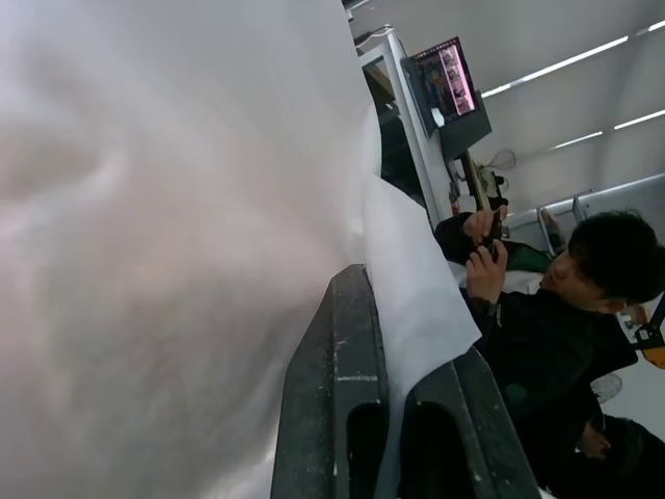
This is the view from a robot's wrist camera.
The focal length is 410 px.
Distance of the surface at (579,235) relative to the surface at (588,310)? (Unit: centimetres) 17.1
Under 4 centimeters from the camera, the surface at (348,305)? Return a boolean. false
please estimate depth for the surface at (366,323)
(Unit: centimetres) 7.0
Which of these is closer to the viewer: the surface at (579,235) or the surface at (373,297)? surface at (373,297)
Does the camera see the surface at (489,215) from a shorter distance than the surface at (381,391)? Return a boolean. false
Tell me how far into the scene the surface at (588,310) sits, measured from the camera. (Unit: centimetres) 91.2
